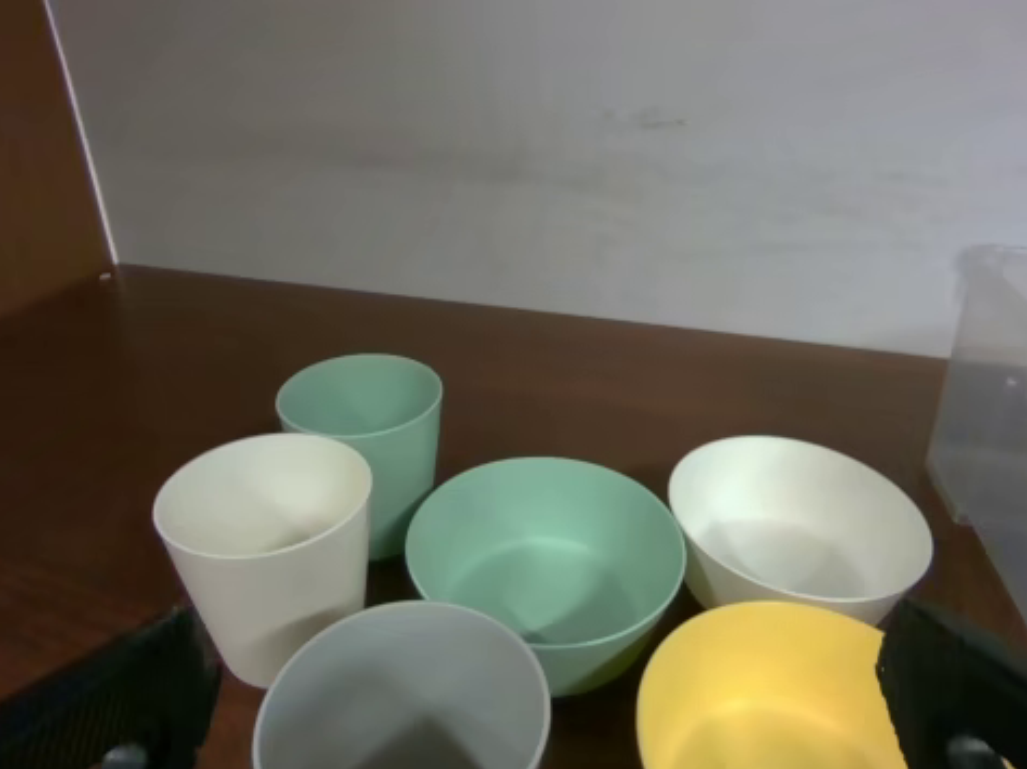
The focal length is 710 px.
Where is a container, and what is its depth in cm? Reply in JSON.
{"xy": [406, 696], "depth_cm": 22.9}
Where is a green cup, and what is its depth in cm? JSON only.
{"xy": [362, 399], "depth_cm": 37.3}
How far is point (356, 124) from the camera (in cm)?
60.1
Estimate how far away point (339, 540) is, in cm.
25.7
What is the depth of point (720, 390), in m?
0.53
